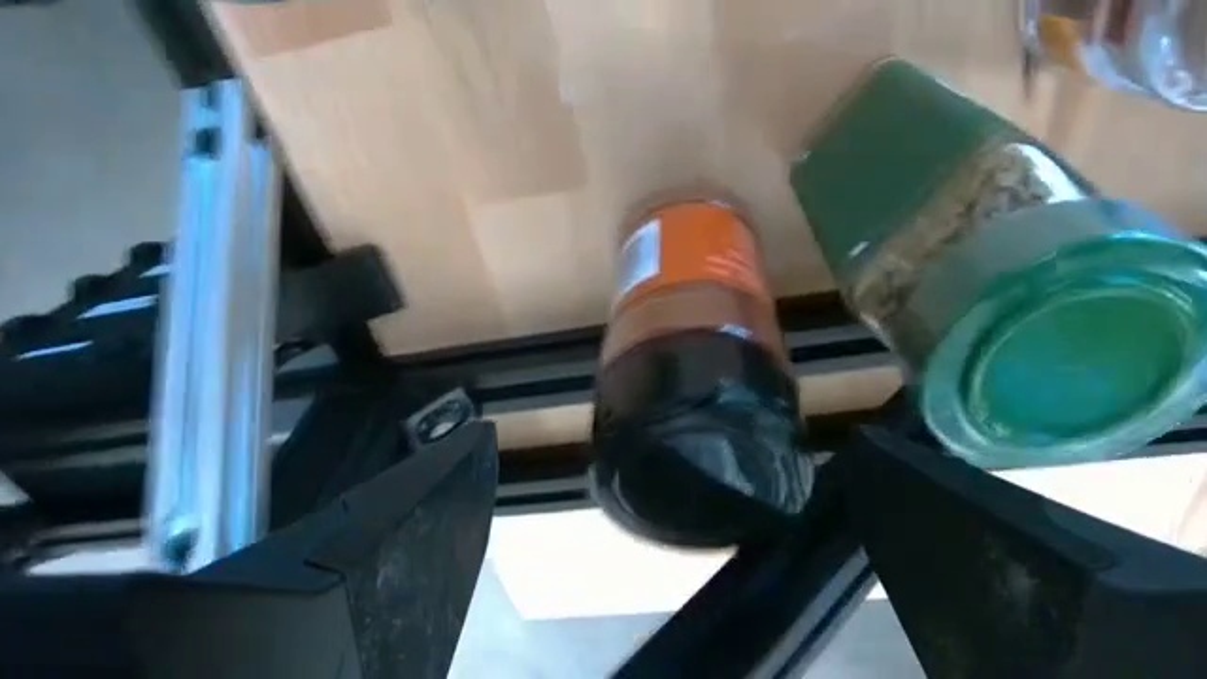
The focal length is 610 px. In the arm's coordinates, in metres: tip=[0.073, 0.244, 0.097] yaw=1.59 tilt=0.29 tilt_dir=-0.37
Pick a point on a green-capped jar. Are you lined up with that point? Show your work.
Green-capped jar: at (1025, 283)
Spot straight below the gripper: (680, 333)
Offset right in the image ≈ 0.057 m
Offset up in the image ≈ 0.028 m
Image right, in the arm's axes = (cos(yaw), sin(yaw)) = (cos(1.59), sin(1.59)) = (-0.019, 1.000)
Image up, in the arm's axes = (-sin(yaw), cos(yaw)) = (-1.000, -0.019)
Move = offset right × image right + offset up × image up = 0.057 × (-0.019, 1.000) + 0.028 × (-1.000, -0.019) = (-0.029, 0.056) m
Goal = tip + move = (0.073, 0.244) + (-0.029, 0.056) = (0.044, 0.300) m
Length of the move = √((-0.029)² + 0.056²) = 0.063 m
Lined up (within 0.02 m)? 0.063 ≥ 0.02, so no
